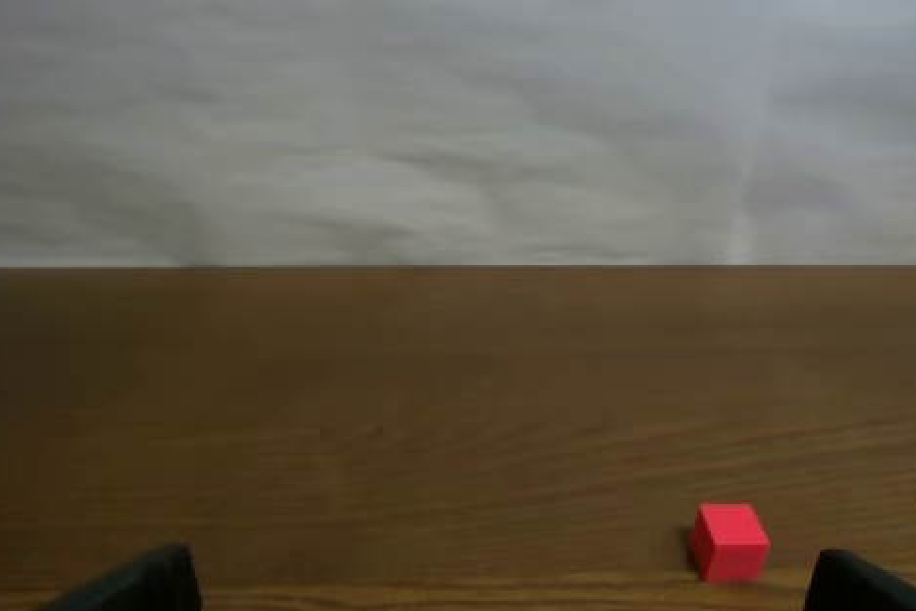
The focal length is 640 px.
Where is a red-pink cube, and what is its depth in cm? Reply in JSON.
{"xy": [731, 539], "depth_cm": 30.1}
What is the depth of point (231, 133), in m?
0.571
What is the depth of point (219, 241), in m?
0.625
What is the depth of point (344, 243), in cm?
63.2
